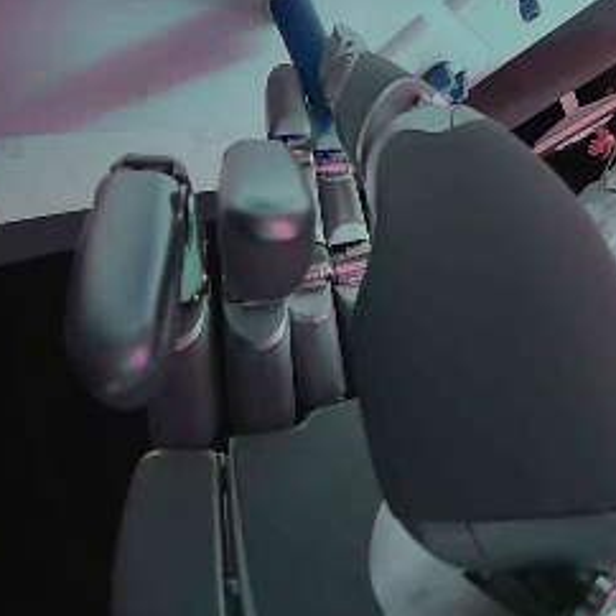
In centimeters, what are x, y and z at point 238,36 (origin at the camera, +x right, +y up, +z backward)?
(-3.7, 9.4, -13.4)

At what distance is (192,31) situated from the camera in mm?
122

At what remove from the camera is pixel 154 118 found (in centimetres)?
16.7

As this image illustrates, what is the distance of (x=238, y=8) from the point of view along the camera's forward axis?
0.12 m

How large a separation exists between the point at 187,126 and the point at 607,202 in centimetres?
38.0

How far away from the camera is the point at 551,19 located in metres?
0.19

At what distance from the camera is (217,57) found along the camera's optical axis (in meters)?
0.14

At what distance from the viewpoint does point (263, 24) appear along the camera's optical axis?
5.20 inches

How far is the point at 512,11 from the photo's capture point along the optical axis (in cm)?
16.4

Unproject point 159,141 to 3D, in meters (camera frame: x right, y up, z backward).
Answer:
(-0.092, 0.073, -0.189)

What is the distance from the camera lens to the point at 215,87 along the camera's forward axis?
16.4cm

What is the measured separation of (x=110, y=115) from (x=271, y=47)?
0.283 feet

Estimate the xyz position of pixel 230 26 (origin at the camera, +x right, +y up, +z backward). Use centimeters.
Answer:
(-3.9, 9.3, -12.7)

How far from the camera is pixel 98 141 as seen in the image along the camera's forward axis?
165mm

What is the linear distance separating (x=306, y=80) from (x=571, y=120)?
5.568 ft

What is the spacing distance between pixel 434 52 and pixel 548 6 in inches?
4.01
